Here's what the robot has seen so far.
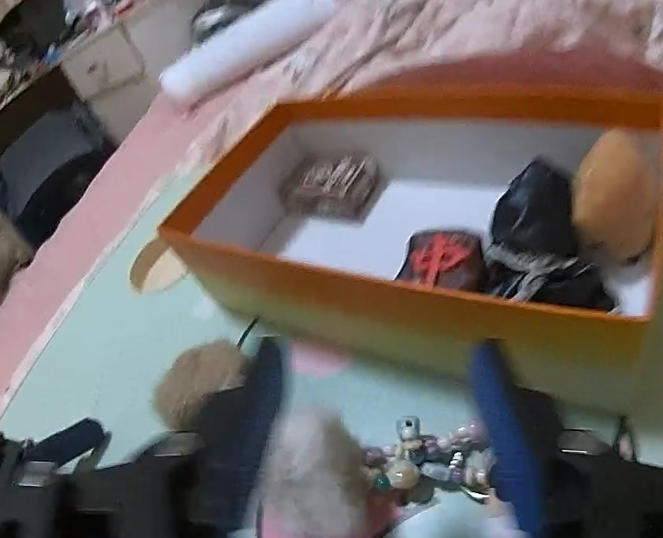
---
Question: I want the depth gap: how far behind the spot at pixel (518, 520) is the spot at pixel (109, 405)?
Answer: around 22.7 cm

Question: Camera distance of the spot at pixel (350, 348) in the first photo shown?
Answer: around 24.6 cm

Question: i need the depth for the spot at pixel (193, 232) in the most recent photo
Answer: around 28.8 cm

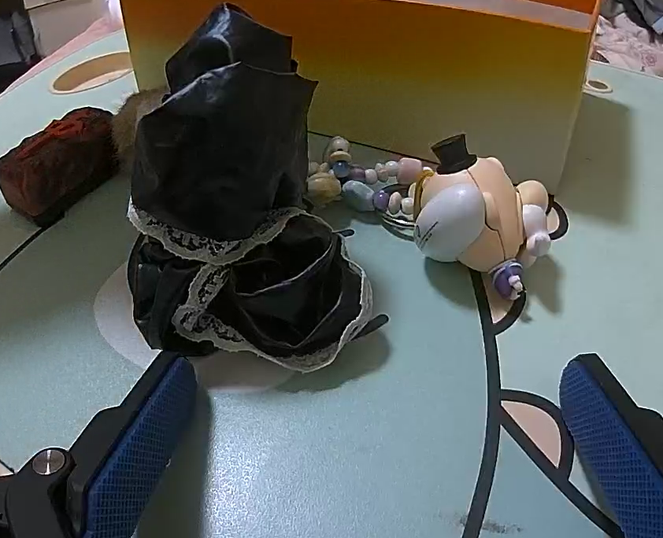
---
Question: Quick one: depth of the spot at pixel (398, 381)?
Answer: around 12.8 cm

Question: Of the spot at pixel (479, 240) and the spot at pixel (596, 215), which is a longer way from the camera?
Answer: the spot at pixel (596, 215)

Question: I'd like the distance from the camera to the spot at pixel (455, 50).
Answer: around 15.6 cm

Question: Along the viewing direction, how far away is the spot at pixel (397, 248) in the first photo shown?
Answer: around 28.2 cm

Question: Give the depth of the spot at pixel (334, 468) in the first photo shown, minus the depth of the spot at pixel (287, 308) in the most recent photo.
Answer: 3.7 cm

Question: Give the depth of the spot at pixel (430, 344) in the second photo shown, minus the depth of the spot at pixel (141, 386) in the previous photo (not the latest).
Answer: -16.0 cm

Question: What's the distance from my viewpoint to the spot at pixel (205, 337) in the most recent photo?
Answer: around 12.9 cm

